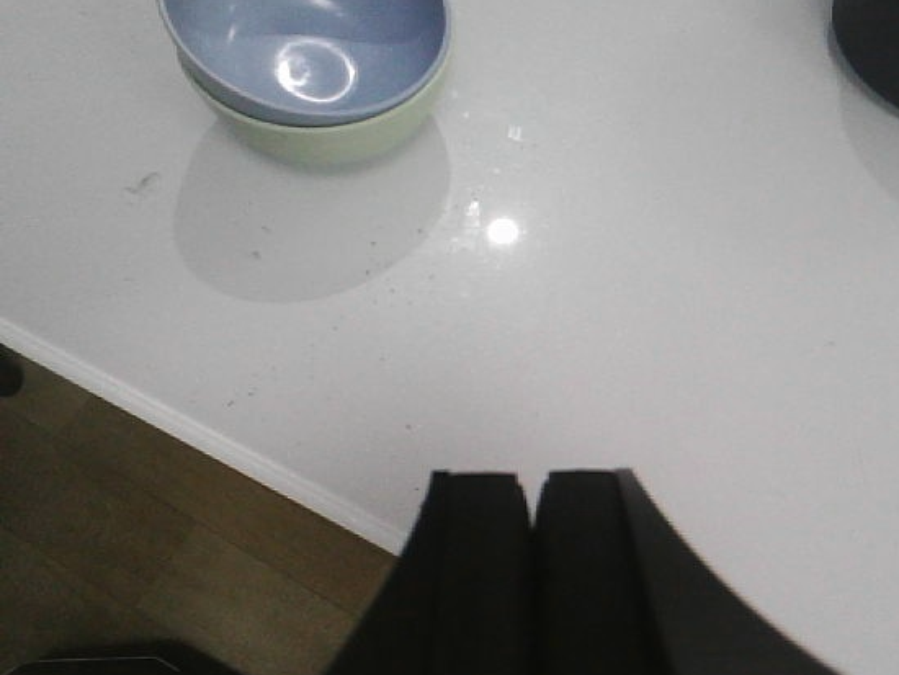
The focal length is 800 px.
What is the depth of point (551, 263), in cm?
41.4
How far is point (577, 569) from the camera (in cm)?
9.1
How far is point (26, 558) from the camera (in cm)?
105.5
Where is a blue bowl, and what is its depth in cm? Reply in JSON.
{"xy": [299, 31], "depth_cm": 44.2}
